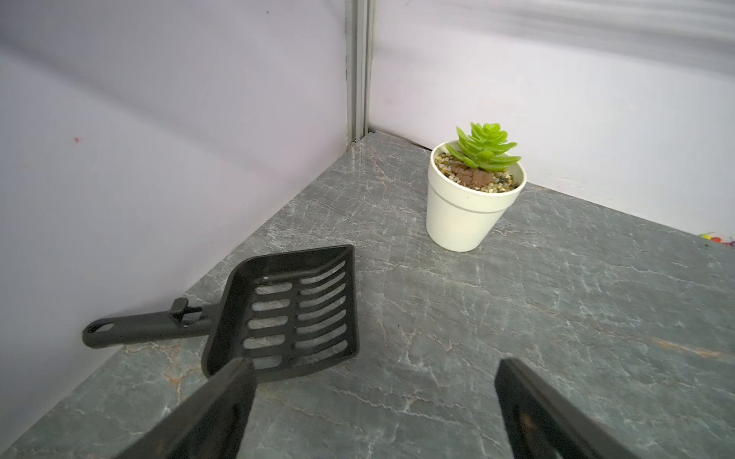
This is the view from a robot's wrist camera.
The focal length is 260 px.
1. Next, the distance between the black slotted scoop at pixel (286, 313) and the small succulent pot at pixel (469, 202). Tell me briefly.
roughly 19.4 cm
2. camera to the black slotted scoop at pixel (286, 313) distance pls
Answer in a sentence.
I'd estimate 23.3 cm.
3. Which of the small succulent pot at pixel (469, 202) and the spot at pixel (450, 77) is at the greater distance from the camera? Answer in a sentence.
That would be the spot at pixel (450, 77).
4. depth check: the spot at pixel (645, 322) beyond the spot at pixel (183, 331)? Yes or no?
yes
